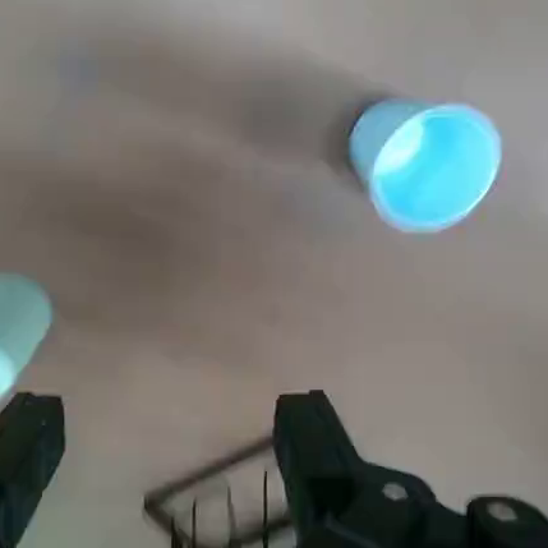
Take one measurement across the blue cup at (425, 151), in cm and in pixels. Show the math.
Physical span ~ 8.0 cm
Edges: (425, 104), (425, 231)
Span in the image = 231 - 104 = 127 px
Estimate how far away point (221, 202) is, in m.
0.394
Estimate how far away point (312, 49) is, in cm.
34.6
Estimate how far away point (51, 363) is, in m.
0.457
